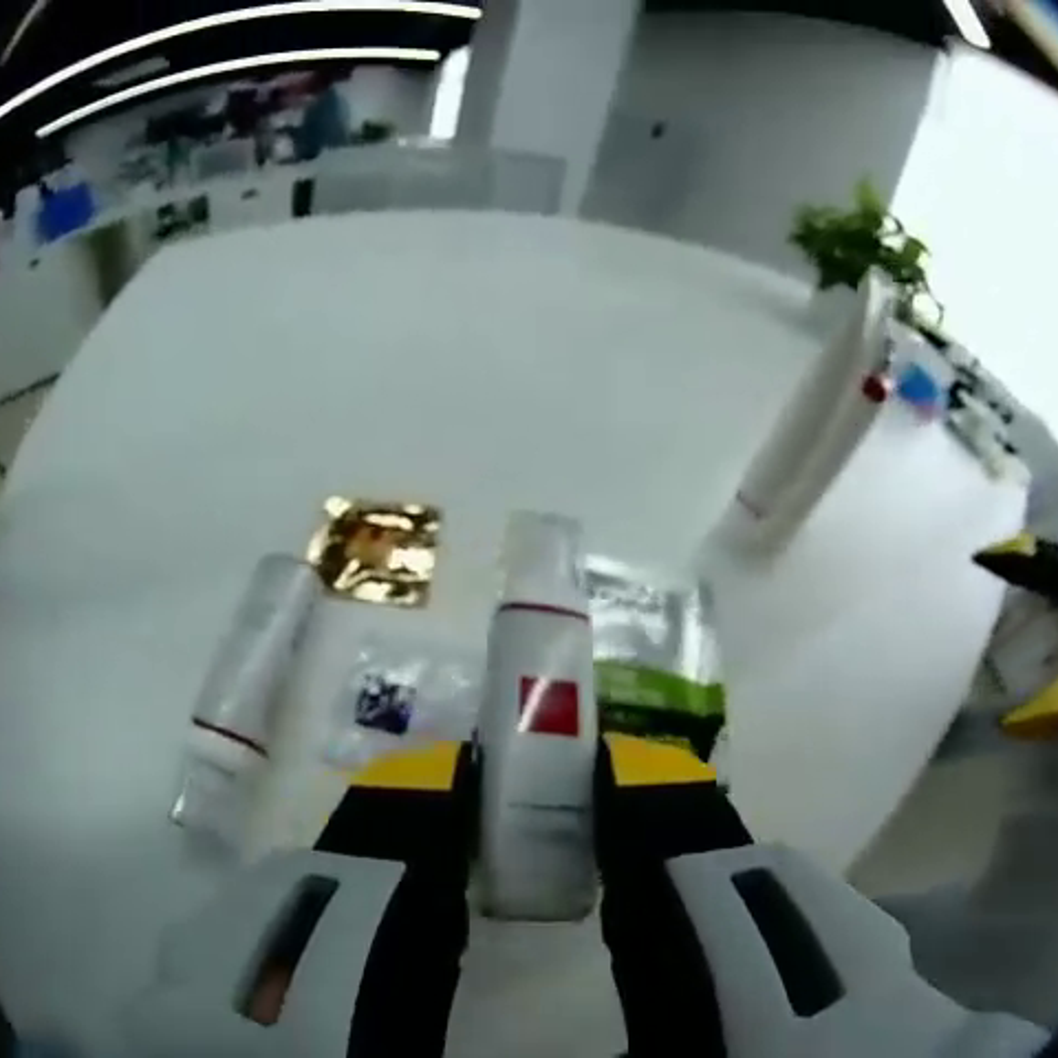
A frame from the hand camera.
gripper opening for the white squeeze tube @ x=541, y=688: 28 mm
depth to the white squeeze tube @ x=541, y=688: 109 mm
